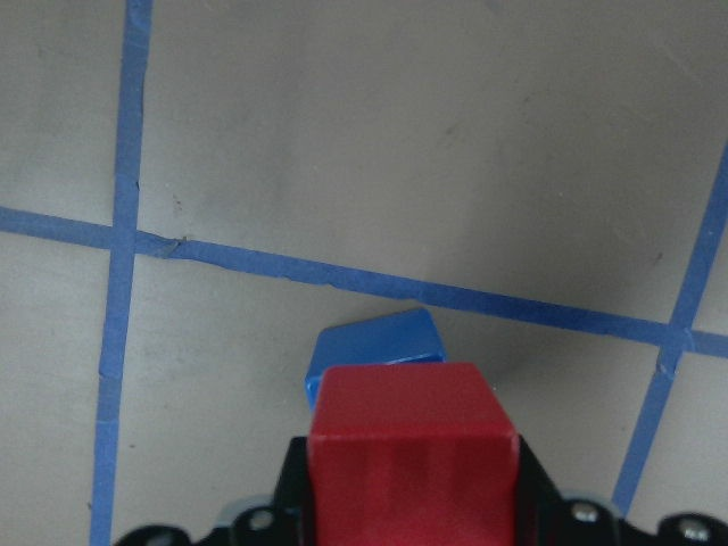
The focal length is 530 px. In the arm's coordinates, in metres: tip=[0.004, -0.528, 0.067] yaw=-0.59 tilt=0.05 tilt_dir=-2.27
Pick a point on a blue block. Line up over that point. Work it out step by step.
Blue block: pixel (405, 336)
Going straight down, the gripper lands at: (405, 463)
Gap right in the picture ≈ 0.003 m
Gap up in the picture ≈ 0.027 m
Picture right, in the arm's axes = (cos(yaw), sin(yaw)) = (cos(-0.59), sin(-0.59)) = (0.831, -0.556)
Picture up, in the arm's axes = (-sin(yaw), cos(yaw)) = (0.556, 0.831)
Move = gap right × picture right + gap up × picture up = 0.003 × (0.831, -0.556) + 0.027 × (0.556, 0.831) = (0.018, 0.021) m
Target = tip + move = (0.004, -0.528) + (0.018, 0.021) = (0.022, -0.507) m
Distance to move = √(0.018² + 0.021²) = 0.028 m
Lined up already (within 0.02 m)? 0.028 ≥ 0.02, so no
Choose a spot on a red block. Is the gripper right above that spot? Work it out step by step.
Red block: pixel (413, 443)
Going straight down, the gripper lands at: (405, 463)
Gap right in the picture ≈ 0.001 m
Gap up in the picture ≈ 0.019 m
Picture right, in the arm's axes = (cos(yaw), sin(yaw)) = (cos(-0.59), sin(-0.59)) = (0.831, -0.556)
Picture up, in the arm's axes = (-sin(yaw), cos(yaw)) = (0.556, 0.831)
Move = gap right × picture right + gap up × picture up = 0.001 × (0.831, -0.556) + 0.019 × (0.556, 0.831) = (0.011, 0.015) m
Target = tip + move = (0.004, -0.528) + (0.011, 0.015) = (0.015, -0.513) m
Distance to move = √(0.011² + 0.015²) = 0.019 m
Lined up (within 0.02 m)? 0.019 < 0.02, so yes
